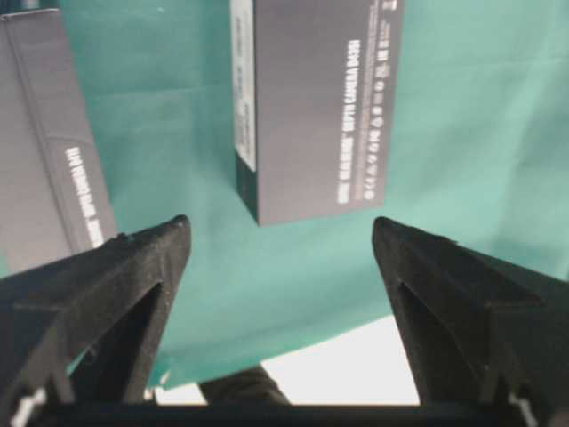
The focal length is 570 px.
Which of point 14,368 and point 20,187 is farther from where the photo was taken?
point 20,187

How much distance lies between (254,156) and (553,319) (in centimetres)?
25.8

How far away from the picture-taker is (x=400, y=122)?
1.380 feet

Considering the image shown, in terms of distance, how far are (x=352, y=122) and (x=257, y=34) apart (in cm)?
8.1

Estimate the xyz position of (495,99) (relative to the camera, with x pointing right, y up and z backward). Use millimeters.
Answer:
(171, 86, -441)

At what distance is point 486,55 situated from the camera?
42.0 centimetres

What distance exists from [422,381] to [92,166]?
18.9 centimetres

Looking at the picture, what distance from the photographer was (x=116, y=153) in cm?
35.6

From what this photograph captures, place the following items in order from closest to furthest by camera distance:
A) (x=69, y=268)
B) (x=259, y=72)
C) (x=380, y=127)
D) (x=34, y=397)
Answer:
(x=34, y=397)
(x=69, y=268)
(x=259, y=72)
(x=380, y=127)

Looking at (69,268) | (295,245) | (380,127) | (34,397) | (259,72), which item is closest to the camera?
(34,397)

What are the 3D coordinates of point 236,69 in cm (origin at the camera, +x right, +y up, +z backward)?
(-2.4, 8.5, -34.7)

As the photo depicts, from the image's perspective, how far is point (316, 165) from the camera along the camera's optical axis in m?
0.348

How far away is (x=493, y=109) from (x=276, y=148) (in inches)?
8.23

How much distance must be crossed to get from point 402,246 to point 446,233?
1.228 ft

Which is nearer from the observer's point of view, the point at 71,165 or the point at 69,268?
the point at 69,268

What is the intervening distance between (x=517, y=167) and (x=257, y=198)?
26.0 cm

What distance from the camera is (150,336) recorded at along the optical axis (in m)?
0.138

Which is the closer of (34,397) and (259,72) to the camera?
(34,397)

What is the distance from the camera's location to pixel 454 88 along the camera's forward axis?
42.3 cm

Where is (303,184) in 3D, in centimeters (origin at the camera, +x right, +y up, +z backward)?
(1.7, 1.5, -35.1)

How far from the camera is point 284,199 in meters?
0.352

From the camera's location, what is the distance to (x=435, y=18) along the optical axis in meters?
0.389

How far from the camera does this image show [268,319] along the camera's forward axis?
0.463 metres
